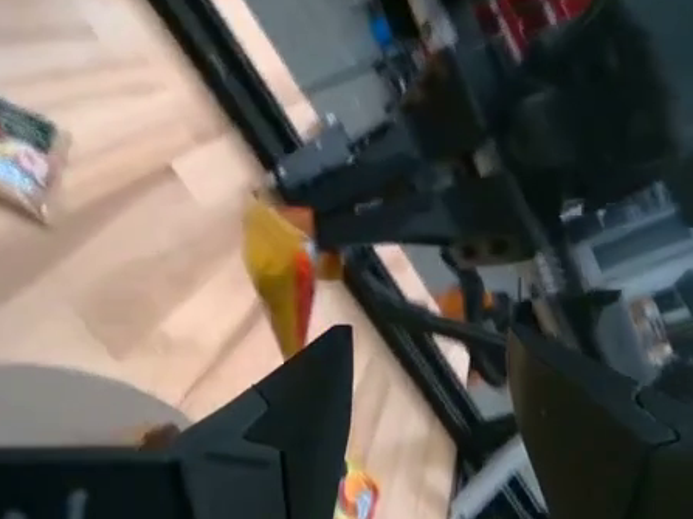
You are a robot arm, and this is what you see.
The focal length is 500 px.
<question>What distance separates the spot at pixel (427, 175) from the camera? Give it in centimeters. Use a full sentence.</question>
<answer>The distance between the lens and the spot at pixel (427, 175) is 16.6 centimeters.</answer>
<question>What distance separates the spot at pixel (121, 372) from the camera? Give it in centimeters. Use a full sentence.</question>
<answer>The distance between the lens and the spot at pixel (121, 372) is 32.1 centimeters.</answer>
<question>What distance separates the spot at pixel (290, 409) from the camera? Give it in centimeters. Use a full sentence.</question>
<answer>The distance between the lens and the spot at pixel (290, 409) is 6.9 centimeters.</answer>
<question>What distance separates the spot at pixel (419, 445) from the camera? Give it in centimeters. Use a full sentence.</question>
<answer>The distance between the lens and the spot at pixel (419, 445) is 57.3 centimeters.</answer>
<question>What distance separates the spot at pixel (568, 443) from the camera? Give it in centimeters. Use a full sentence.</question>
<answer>The distance between the lens and the spot at pixel (568, 443) is 7.4 centimeters.</answer>
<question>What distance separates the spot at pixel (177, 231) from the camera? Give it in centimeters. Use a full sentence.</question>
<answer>The distance between the lens and the spot at pixel (177, 231) is 40.5 centimeters.</answer>
